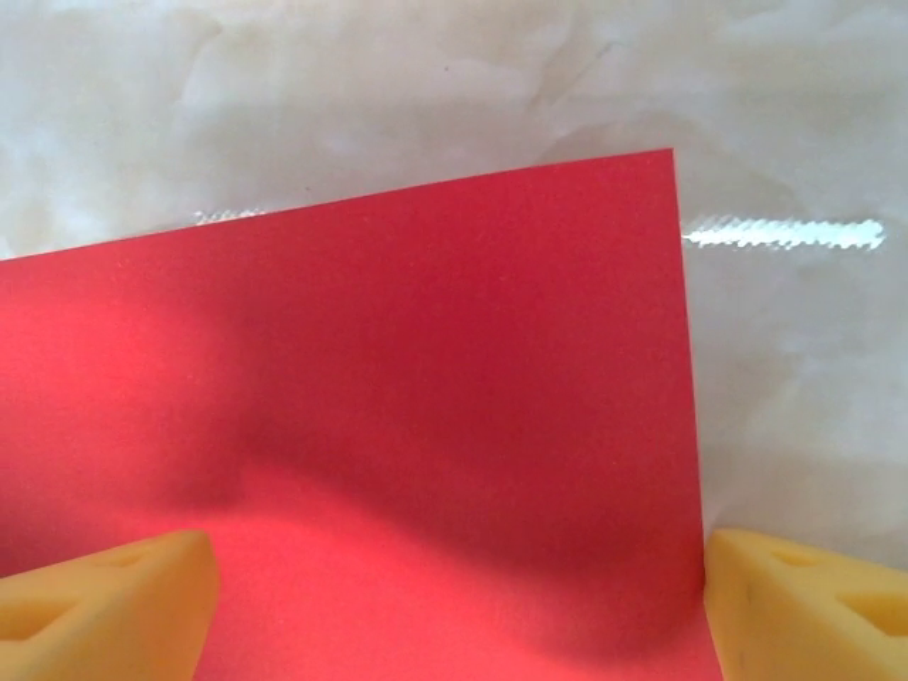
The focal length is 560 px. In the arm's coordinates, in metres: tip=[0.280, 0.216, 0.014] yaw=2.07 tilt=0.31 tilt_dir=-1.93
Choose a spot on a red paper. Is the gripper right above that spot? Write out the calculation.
Red paper: pixel (414, 397)
Spot straight below the gripper: (462, 545)
Error right in the image ≈ -0.008 m
Error up in the image ≈ 0.026 m
Image right, in the arm's axes = (cos(yaw), sin(yaw)) = (cos(2.07), sin(2.07)) = (-0.479, 0.878)
Image up, in the arm's axes = (-sin(yaw), cos(yaw)) = (-0.878, -0.479)
Move = error right × image right + error up × image up = -0.008 × (-0.479, 0.878) + 0.026 × (-0.878, -0.479) = (-0.019, -0.019) m
Goal = tip + move = (0.280, 0.216) + (-0.019, -0.019) = (0.261, 0.197) m
Distance to move = √((-0.019)² + (-0.019)²) = 0.027 m
Lined up (within 0.02 m)? 0.027 ≥ 0.02, so no
